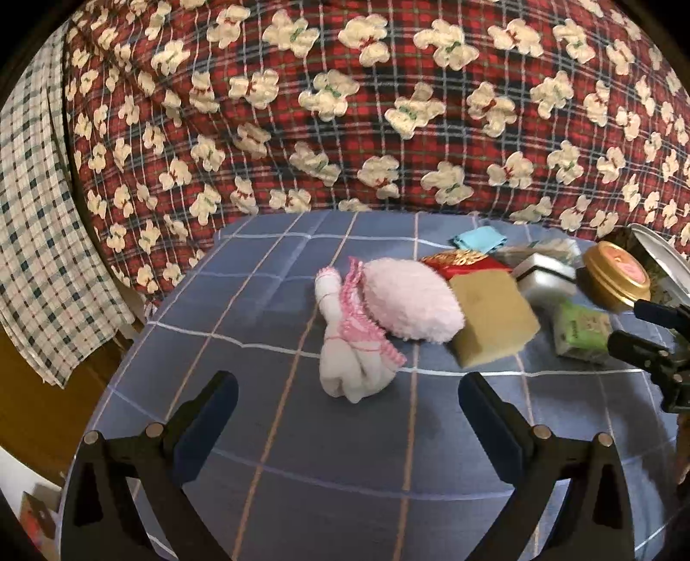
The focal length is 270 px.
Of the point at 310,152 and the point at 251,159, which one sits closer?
the point at 310,152

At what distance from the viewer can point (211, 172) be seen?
1.290 ft

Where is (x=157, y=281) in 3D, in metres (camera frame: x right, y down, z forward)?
(-0.485, -0.040, 0.550)

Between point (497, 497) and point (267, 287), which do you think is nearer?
point (497, 497)

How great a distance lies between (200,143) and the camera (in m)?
0.351

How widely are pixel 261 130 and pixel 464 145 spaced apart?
11.11 inches

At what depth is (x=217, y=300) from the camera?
0.854 feet

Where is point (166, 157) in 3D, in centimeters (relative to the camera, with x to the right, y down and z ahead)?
(-35.3, -27.1, 37.2)

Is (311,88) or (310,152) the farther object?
(310,152)

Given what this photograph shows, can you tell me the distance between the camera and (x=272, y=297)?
10.16 inches

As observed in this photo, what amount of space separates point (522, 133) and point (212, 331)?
1.458ft

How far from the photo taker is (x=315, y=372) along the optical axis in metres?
0.192

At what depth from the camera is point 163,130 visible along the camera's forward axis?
0.332 m

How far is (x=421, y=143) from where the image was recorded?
0.970 ft

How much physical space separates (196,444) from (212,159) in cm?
46.0

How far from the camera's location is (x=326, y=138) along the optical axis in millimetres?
311

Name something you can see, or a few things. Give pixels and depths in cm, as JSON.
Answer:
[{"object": "red plaid teddy-print blanket", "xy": [345, 108], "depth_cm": 27.5}, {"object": "tan sponge block", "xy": [491, 319], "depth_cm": 16.7}, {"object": "blue checked tablecloth", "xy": [301, 453], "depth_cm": 14.5}, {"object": "fluffy pink cloth", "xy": [409, 302], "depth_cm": 16.5}]

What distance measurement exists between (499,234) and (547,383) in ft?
0.697
